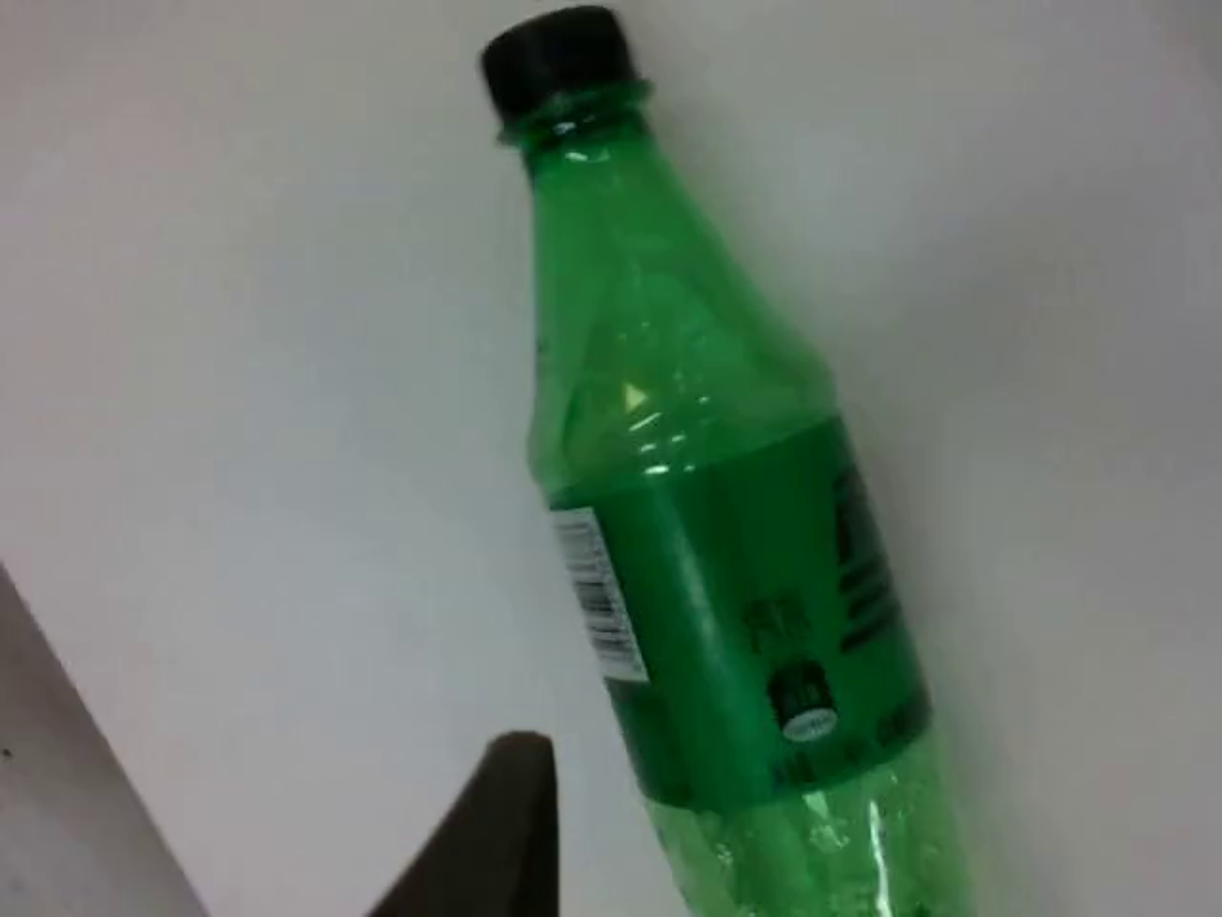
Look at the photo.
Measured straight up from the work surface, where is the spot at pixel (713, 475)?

50 mm

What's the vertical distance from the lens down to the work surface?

249 mm

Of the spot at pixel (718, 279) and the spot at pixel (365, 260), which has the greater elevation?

the spot at pixel (718, 279)

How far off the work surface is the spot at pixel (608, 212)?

37 mm

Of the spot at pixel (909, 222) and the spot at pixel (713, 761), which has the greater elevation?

the spot at pixel (713, 761)

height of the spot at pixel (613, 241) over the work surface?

39 mm

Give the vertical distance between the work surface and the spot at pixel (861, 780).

48 mm

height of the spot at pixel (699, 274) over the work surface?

38 mm

